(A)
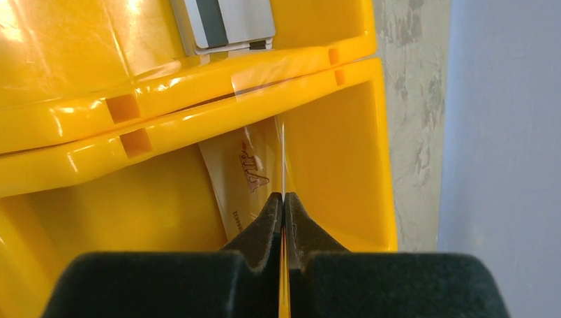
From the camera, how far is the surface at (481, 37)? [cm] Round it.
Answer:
38 centimeters
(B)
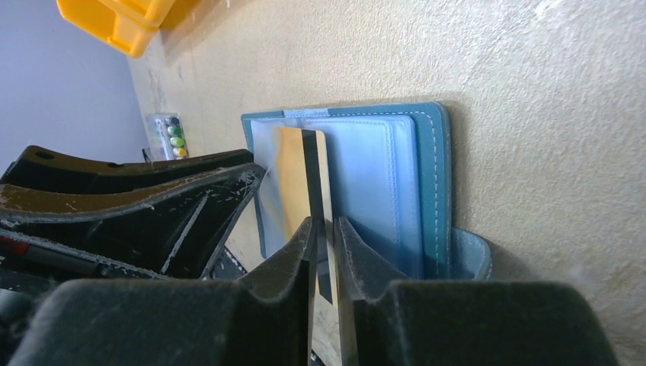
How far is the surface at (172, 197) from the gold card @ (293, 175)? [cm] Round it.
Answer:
7 centimeters
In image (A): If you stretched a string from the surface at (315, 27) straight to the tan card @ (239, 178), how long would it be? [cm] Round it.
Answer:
10 centimeters
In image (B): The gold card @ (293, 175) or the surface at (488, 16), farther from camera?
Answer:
The gold card @ (293, 175)
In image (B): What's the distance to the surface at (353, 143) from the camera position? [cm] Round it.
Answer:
13 centimeters
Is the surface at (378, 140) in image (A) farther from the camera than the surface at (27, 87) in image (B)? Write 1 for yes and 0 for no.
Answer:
0
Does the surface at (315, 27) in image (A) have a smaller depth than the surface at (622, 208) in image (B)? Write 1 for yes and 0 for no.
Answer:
0
